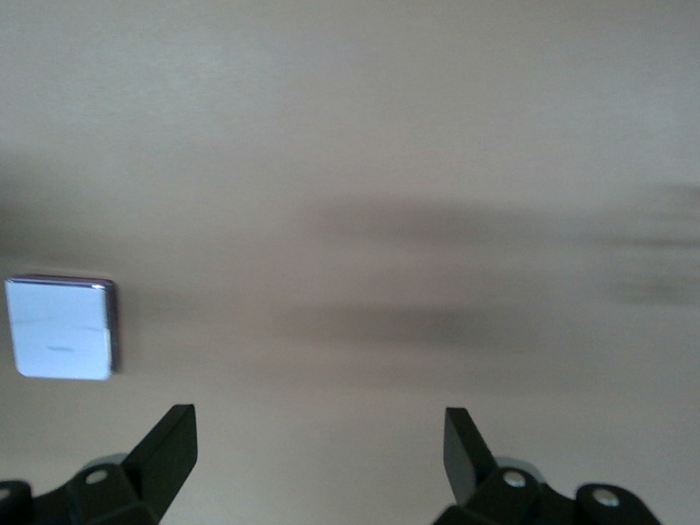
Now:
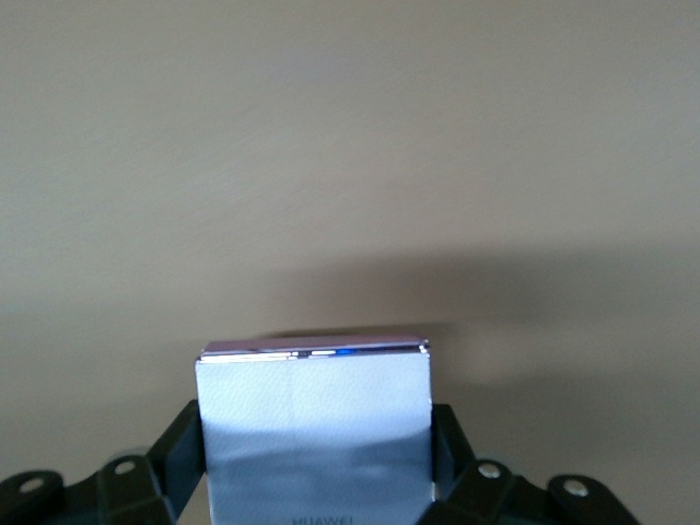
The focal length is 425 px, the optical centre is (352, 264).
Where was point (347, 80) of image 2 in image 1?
[162, 82]
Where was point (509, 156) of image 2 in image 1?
[245, 140]
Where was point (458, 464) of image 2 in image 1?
on the gripper
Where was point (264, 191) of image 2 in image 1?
[113, 136]
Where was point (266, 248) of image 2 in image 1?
[113, 167]
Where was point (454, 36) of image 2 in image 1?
[222, 69]
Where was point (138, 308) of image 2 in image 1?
[40, 188]
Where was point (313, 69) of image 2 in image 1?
[144, 73]
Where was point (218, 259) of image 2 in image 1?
[86, 169]
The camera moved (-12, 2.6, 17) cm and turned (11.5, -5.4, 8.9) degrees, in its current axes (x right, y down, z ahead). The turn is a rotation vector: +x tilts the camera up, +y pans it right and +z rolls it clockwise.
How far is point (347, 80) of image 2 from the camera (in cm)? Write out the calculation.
In image 1: (162, 82)
Lens distortion: small
With the camera's turn undone = (162, 82) rotated by (-11.5, 5.4, -8.9) degrees = (200, 206)
Parallax in x = 200 - 347 = -147 px
Pixels from centre = 200 - 352 = -152 px
Depth = (focal length · move right - pixels from centre · move ahead) / parallax = (425 · (-12) - (-152) · 17) / (-147) = (-5100 - (-2584)) / (-147) = -2516 / (-147) = 17.1 cm
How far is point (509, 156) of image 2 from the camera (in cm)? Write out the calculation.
In image 1: (245, 140)
Lens distortion: small
With the camera's turn undone = (245, 140) rotated by (-11.5, 5.4, -8.9) degrees = (279, 244)
Parallax in x = 279 - 509 = -230 px
Pixels from centre = 279 - 352 = -73 px
Depth = (focal length · move right - pixels from centre · move ahead) / parallax = (425 · (-12) - (-73) · 17) / (-230) = (-5100 - (-1241)) / (-230) = -3859 / (-230) = 16.8 cm
